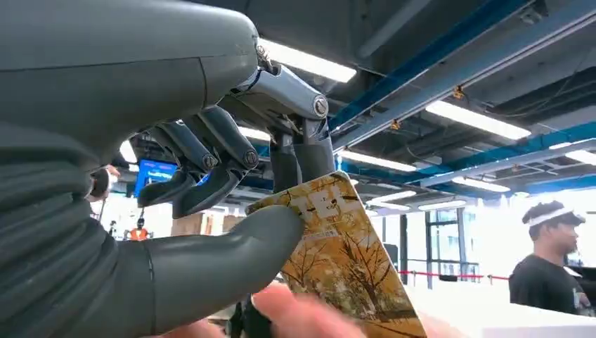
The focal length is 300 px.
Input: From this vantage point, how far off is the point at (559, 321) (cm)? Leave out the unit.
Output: 29.5
